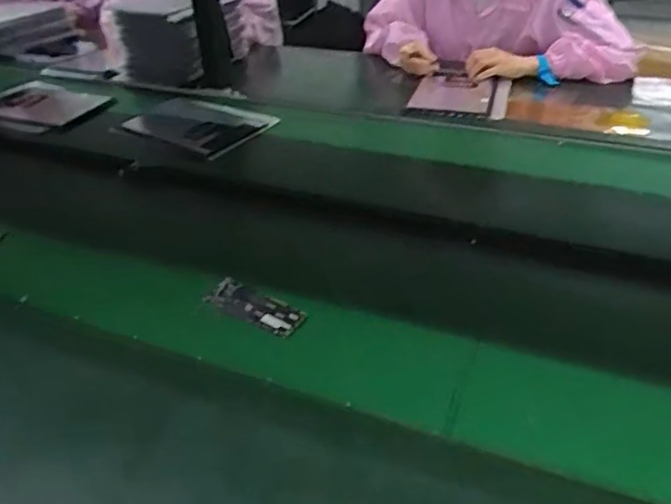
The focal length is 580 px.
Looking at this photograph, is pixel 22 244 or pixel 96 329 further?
pixel 22 244

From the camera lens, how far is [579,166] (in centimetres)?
90.3

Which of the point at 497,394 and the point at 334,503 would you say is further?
the point at 497,394

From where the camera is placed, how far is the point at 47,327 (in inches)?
24.98

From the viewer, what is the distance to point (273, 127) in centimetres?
107.6

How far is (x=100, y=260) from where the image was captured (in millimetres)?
754

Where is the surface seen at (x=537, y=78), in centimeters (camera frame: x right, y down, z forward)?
(43.0, -37.0, 123.4)

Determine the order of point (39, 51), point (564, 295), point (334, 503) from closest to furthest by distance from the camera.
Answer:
point (334, 503)
point (564, 295)
point (39, 51)

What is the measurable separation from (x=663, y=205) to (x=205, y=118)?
2.652 ft

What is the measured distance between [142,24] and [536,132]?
802 millimetres

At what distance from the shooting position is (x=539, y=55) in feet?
4.05

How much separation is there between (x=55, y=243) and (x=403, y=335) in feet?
1.69

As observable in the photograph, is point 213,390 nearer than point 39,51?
Yes

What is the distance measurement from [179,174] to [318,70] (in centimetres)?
69.0

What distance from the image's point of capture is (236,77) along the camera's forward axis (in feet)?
4.53

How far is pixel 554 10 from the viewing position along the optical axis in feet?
4.14

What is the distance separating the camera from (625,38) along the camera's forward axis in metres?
1.18

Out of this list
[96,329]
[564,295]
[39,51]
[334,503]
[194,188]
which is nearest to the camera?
[334,503]

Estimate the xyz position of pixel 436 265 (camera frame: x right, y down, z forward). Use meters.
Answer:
(0.131, 0.018, 0.752)

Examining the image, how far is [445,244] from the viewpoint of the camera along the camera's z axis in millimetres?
758

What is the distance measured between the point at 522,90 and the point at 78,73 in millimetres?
1001

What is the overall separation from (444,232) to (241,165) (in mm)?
364

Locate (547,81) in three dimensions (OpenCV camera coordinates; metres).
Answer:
(0.456, -0.366, 1.240)
